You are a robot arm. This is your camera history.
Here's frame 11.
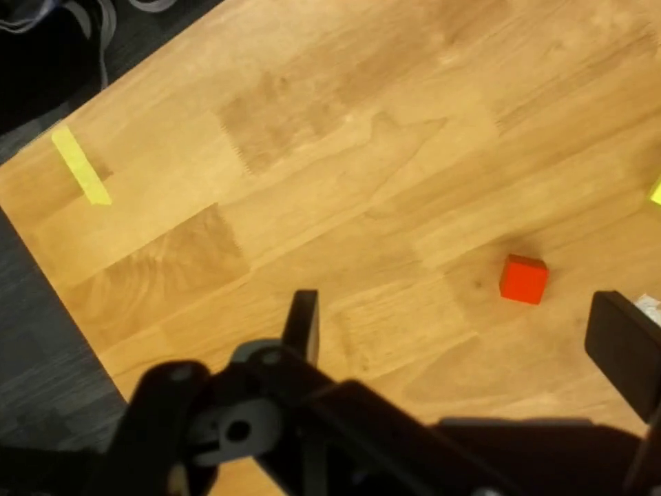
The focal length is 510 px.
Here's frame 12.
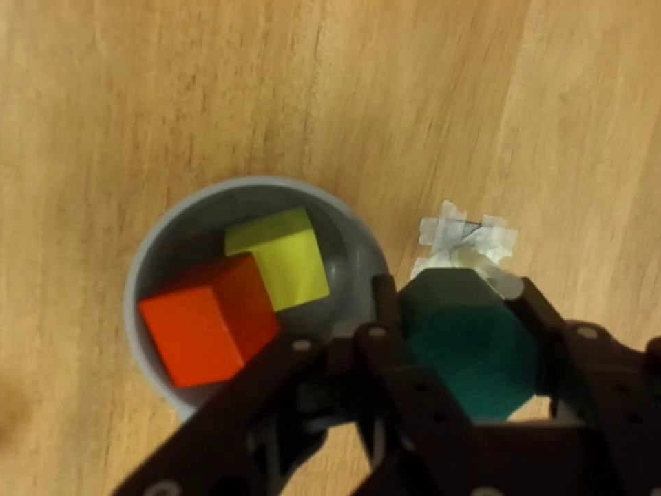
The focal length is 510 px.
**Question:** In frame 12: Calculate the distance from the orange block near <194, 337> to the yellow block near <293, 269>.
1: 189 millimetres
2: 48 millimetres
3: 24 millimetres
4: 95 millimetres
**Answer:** 2

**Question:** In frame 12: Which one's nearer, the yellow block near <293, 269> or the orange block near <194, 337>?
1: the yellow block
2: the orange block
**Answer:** 2

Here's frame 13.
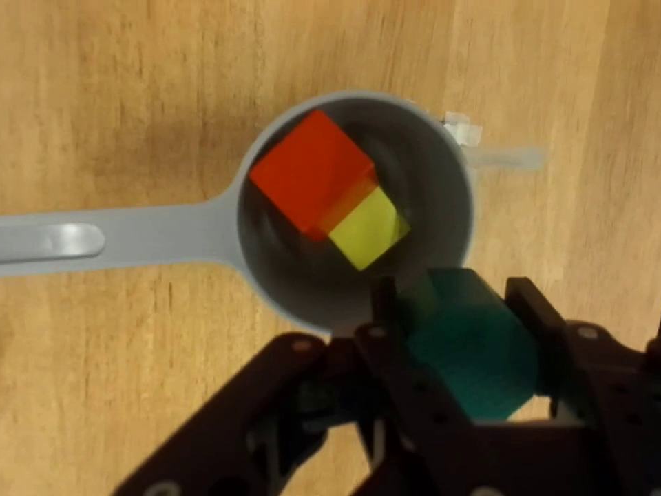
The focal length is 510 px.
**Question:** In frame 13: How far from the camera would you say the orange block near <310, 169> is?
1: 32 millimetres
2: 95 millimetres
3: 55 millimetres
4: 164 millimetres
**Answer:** 4

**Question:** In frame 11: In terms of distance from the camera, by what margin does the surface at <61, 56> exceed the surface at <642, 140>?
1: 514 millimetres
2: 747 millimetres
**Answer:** 2

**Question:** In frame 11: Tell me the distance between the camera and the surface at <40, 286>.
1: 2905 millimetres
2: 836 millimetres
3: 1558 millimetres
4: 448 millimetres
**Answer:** 3

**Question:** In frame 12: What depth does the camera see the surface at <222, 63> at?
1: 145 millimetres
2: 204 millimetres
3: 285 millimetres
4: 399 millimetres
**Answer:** 2

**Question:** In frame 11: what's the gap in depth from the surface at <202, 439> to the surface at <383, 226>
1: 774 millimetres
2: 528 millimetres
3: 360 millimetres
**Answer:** 3

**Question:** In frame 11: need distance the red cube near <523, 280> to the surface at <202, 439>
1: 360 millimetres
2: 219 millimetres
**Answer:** 1

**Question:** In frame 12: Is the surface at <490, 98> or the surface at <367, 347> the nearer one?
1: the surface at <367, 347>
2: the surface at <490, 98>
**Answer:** 1

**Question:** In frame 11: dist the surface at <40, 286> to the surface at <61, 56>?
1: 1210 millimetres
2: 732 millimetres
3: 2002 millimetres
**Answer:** 2

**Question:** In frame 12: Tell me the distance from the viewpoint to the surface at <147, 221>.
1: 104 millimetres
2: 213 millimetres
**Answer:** 2

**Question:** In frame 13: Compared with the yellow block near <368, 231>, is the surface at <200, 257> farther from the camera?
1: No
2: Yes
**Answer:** 1

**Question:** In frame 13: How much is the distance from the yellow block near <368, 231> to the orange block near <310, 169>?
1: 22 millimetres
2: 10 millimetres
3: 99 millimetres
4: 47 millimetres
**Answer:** 4

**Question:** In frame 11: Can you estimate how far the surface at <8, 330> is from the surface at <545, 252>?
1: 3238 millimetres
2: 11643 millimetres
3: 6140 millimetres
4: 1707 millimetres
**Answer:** 4

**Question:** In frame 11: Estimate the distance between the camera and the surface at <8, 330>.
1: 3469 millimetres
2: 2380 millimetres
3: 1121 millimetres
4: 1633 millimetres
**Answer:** 4

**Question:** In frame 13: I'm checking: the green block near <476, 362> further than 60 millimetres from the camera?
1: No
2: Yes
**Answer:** 2

